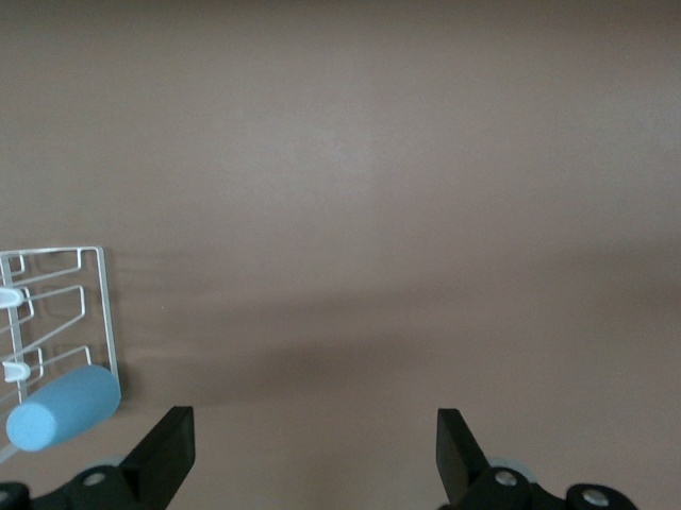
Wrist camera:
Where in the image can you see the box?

Can't see any box

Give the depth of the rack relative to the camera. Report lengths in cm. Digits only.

58.5

